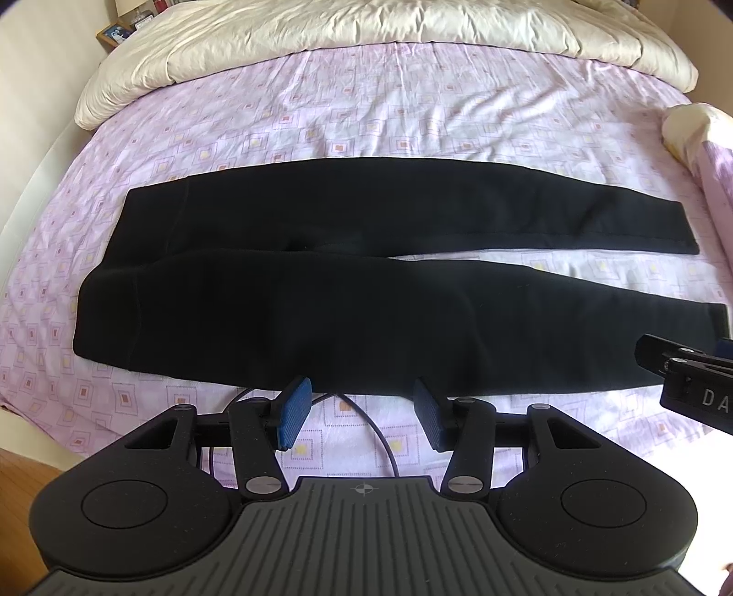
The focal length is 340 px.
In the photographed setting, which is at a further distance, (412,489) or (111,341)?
(111,341)

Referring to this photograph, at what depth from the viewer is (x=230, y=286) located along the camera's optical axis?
0.315 metres

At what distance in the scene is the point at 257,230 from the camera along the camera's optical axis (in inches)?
14.40

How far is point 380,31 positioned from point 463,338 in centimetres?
63.3

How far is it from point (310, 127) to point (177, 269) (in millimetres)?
283

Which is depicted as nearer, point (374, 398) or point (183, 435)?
point (183, 435)

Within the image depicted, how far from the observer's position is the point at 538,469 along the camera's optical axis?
0.201ft

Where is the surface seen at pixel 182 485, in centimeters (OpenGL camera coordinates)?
(-3.7, -3.7, -5.5)

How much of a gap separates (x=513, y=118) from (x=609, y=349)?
36.8cm

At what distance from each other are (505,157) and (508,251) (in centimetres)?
15.7

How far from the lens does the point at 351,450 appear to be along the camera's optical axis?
28.8 centimetres

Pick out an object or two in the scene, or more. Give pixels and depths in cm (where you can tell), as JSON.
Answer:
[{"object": "black cable", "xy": [389, 451]}, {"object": "pink patterned bed sheet", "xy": [366, 119], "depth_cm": 44.7}]

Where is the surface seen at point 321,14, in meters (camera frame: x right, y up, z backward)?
(-0.092, 0.620, -0.526)

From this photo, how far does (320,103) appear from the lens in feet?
1.558

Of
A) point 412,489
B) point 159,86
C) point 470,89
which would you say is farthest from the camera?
point 159,86

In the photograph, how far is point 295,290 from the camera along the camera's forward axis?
312 mm

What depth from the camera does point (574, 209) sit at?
0.353 metres

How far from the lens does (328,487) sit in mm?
61
